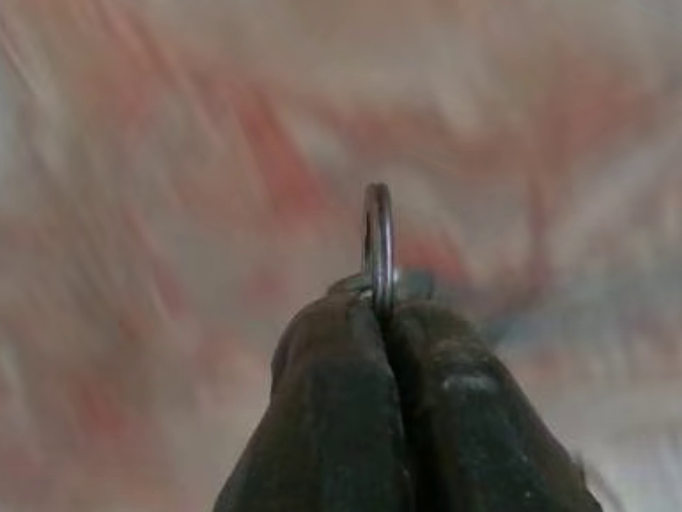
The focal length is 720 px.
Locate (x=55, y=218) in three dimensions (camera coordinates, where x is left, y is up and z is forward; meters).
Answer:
(0.105, 0.013, 0.262)

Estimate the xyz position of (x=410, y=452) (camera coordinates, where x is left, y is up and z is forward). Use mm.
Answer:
(-6, -18, 64)

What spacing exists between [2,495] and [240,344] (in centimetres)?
19.9

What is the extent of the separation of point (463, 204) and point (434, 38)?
8.6cm

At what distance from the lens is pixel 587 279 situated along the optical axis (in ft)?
1.231

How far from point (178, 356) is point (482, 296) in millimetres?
156

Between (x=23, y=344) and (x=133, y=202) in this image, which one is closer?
(x=133, y=202)

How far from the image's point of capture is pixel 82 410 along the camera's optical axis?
14.33 inches

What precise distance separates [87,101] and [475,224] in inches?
6.72

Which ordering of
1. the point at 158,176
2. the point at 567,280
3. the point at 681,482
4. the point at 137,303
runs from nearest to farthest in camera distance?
the point at 158,176 → the point at 137,303 → the point at 567,280 → the point at 681,482

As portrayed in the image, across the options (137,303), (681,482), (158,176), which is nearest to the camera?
(158,176)

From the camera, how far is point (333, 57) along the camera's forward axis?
0.237 meters

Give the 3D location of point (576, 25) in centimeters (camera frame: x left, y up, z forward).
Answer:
(-8.1, 8.0, 24.8)

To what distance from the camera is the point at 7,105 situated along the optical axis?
22.3 cm

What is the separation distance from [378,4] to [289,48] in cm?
3.1

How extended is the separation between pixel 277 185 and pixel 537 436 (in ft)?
0.720

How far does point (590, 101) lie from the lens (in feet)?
0.909

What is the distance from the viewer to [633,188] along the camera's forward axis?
0.325m

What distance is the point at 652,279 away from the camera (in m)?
0.391

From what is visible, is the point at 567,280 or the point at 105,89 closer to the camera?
the point at 105,89

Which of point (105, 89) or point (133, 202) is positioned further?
point (133, 202)

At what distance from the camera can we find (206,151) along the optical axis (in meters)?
0.254

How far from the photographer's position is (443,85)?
10.08 inches
